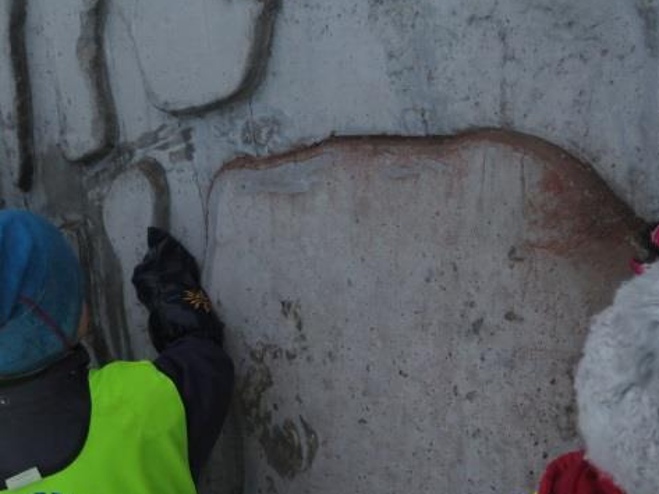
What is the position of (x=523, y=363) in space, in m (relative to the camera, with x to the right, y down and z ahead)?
(0.29, 0.17, 1.51)

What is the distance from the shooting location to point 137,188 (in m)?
1.87

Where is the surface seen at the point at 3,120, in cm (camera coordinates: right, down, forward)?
(-65, -25, 203)

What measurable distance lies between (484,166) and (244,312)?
531 millimetres

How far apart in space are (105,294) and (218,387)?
0.57m

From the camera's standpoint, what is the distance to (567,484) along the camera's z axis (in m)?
1.05

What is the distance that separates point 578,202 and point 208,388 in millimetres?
600

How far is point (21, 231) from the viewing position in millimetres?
1340

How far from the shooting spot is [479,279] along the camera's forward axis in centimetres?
152

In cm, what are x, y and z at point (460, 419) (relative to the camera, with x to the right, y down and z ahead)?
(20, 27, 158)

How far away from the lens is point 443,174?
1517 millimetres

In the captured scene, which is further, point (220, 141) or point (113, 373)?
point (220, 141)

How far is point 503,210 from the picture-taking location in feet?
4.84

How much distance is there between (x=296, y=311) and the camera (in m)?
1.72

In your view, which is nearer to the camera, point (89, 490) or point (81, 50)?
point (89, 490)

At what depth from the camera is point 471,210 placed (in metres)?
1.50

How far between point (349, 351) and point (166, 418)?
379 mm

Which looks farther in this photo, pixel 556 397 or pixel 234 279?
pixel 234 279

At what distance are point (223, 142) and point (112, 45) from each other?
0.29 metres

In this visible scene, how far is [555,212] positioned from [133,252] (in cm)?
85

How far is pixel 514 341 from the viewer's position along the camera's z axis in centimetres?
151
